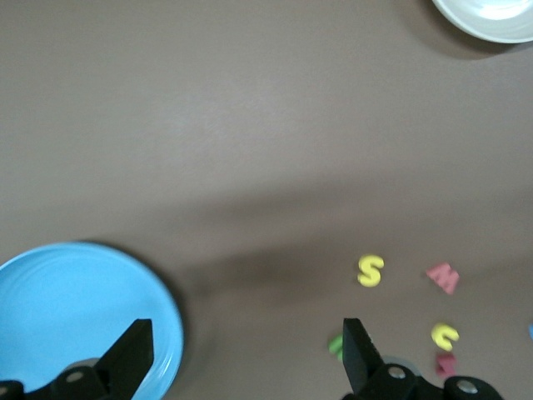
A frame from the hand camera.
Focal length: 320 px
Input: distance left right from fingers to the blue plate seen at x=71, y=296?
Output: 7.4 inches to the left or so.
Input: The blue plate seen at x=71, y=296 — how far ahead of the fingertips along the approach axis?
Output: Around 5.9 inches forward.
